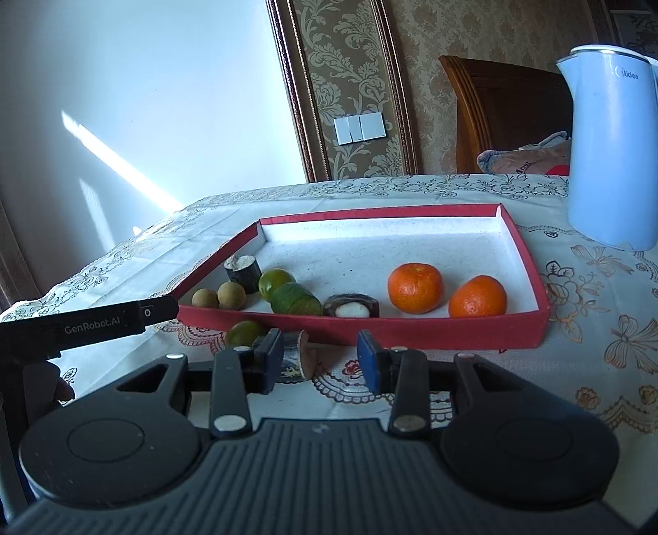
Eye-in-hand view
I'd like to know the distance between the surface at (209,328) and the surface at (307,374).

distance from the surface at (209,328) to the surface at (307,374) is roughly 12.2 cm

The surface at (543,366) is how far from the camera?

The distance from the camera to the surface at (543,366) is 15.1 cm.

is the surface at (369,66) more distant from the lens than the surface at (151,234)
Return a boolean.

true

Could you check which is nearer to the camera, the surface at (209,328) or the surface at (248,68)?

The surface at (209,328) and the surface at (248,68) differ in depth, and the closer of them is the surface at (209,328).

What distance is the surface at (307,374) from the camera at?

The surface at (307,374) lies at roughly 18.7 cm from the camera.

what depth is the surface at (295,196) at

The distance between the lens and the surface at (295,196) is 63.8 cm.

